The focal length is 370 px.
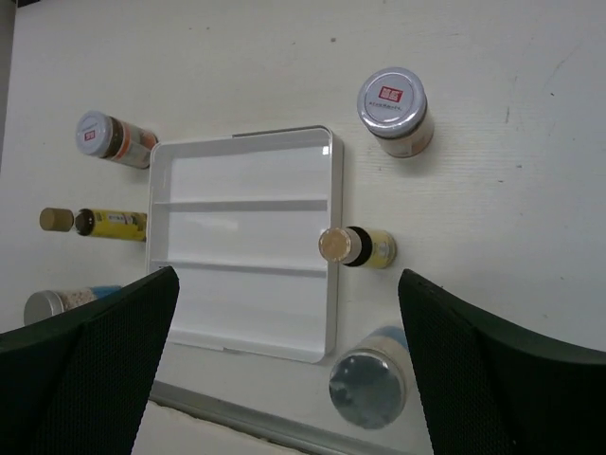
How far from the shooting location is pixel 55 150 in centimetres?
68.0

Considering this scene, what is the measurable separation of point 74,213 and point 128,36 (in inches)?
13.44

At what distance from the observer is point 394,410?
266 mm

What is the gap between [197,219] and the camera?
52.6 centimetres

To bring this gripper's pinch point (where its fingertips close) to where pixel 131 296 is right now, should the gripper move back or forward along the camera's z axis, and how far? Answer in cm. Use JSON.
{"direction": "back", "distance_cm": 4.0}

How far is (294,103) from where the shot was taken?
480 millimetres

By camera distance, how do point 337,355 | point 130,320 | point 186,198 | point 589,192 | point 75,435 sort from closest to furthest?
point 75,435 → point 130,320 → point 589,192 → point 337,355 → point 186,198

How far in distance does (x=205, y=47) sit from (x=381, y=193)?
0.348 meters

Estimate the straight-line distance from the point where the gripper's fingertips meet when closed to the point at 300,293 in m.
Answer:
0.314

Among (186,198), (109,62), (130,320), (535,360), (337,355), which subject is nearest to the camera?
(535,360)

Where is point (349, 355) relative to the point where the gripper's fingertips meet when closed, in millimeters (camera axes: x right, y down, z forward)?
(42, 77, 134)

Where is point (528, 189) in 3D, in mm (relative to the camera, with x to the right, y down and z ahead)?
(225, -44, 367)

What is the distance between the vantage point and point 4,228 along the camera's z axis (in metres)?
0.735

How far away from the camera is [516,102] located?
1.232 ft

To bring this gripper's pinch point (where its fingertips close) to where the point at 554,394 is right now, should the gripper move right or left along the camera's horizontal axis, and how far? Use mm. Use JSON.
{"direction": "right", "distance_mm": 45}

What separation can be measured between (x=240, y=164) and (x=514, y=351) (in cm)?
46.3

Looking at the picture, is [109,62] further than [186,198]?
Yes

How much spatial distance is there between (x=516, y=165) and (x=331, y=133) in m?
0.194

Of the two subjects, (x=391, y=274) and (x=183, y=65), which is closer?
(x=391, y=274)

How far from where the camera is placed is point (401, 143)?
0.369 m

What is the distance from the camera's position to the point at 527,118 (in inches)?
14.59

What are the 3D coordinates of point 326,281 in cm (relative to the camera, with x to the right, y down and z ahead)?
(2.7, 5.7, 44.5)

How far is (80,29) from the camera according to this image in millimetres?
670

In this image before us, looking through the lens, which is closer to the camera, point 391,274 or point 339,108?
point 391,274

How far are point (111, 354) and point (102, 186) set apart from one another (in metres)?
0.608

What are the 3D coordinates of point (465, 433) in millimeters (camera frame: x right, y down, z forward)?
(39, 48, 88)

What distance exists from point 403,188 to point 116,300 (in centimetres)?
36.2
